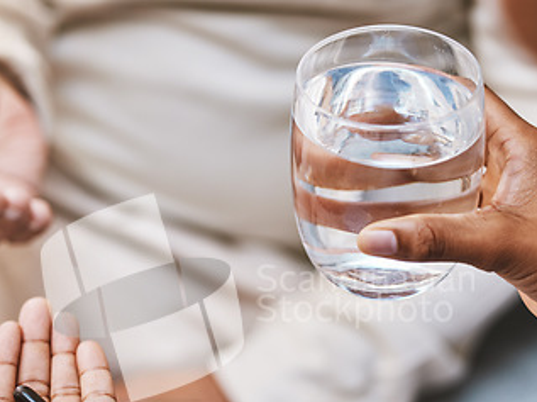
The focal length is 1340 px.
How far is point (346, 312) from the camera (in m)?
0.651
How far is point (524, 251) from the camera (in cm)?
49.4
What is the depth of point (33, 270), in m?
0.628
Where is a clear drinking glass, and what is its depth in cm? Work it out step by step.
Position in the image: (383, 148)
Endpoints: (356, 290), (404, 26)
Apparent size = sqrt((404 - 356)^2 + (290 - 26)^2) = 268 px
Physical size: about 9.5 cm
Distance from the camera = focal length * physical size / apparent size = 1340 * 9.5 / 268 = 47.5 cm
